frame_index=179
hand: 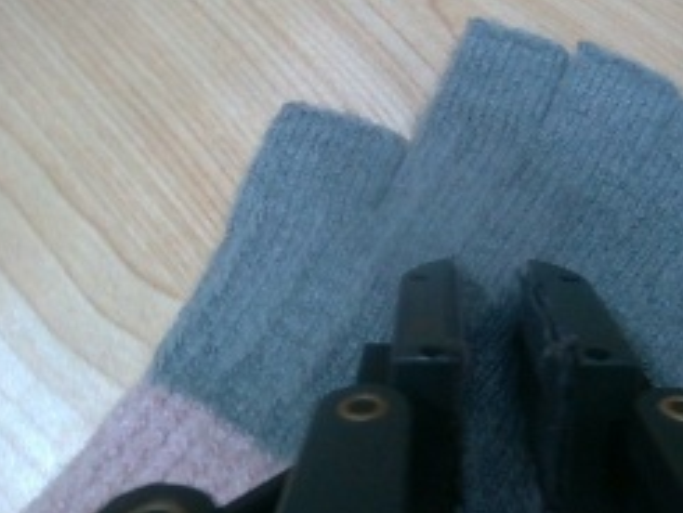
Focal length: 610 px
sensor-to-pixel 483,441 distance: 3.4 inches
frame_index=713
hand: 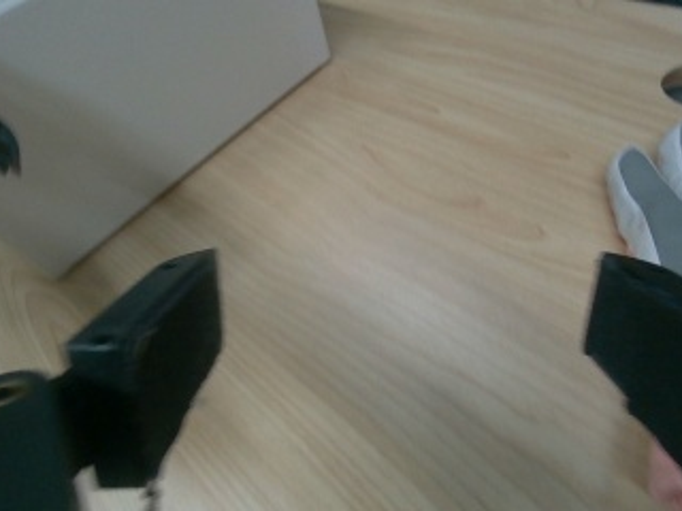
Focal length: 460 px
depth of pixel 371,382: 9.1 inches
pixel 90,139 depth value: 11.3 inches
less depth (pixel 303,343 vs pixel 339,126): pixel 303,343
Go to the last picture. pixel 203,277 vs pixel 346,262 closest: pixel 203,277
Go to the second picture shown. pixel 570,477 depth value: 7.4 inches
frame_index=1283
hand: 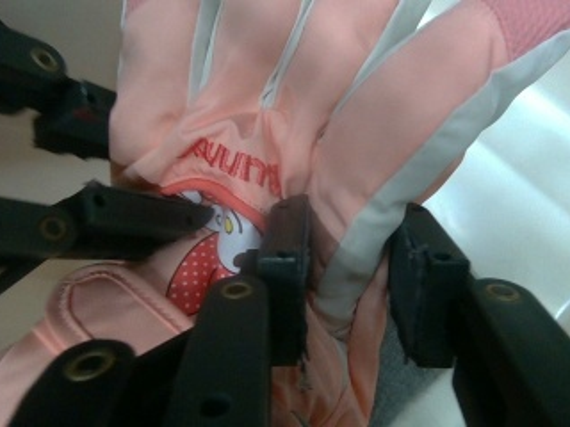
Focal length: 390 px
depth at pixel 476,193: 8.0 inches
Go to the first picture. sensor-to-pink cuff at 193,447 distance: 3.8 inches
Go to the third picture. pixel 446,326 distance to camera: 2.8 inches
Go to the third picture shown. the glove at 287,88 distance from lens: 3.7 inches
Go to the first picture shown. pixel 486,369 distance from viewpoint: 3.6 inches
